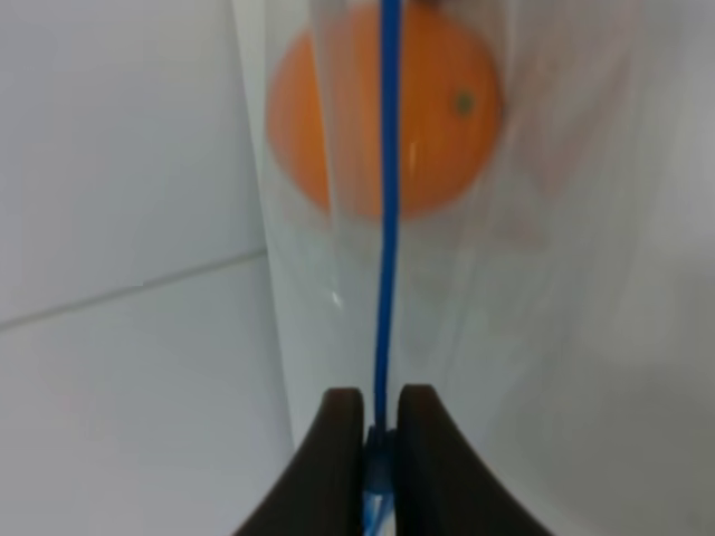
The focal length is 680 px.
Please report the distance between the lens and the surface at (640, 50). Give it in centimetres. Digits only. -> 21.3
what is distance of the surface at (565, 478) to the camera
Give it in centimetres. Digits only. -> 31.4
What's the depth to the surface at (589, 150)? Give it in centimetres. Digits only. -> 24.2
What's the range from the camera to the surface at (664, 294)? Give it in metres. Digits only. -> 0.235
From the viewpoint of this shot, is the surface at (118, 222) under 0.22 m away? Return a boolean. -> False
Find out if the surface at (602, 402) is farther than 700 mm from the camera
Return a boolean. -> False
